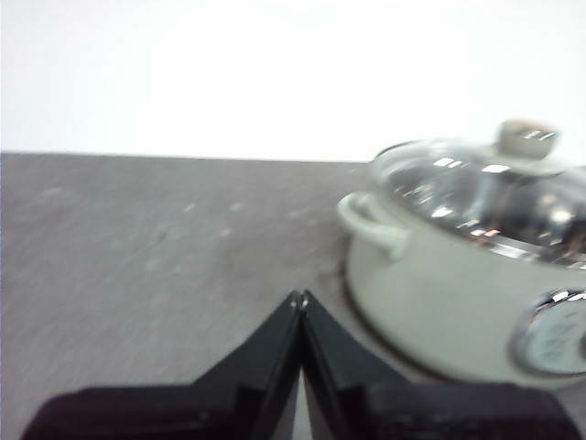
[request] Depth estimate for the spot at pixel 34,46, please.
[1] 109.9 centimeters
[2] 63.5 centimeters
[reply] [2] 63.5 centimeters
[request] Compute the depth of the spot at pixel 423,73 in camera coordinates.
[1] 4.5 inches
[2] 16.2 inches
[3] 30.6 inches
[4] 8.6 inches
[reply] [3] 30.6 inches
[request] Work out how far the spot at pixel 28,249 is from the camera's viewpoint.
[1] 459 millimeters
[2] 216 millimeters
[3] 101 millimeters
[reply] [1] 459 millimeters
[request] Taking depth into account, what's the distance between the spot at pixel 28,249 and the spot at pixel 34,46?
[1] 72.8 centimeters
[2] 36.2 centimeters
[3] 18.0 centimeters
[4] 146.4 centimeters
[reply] [2] 36.2 centimeters
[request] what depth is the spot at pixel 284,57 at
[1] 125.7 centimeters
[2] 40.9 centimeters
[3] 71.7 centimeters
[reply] [3] 71.7 centimeters
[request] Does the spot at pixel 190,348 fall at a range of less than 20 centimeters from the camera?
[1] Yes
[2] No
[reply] [2] No
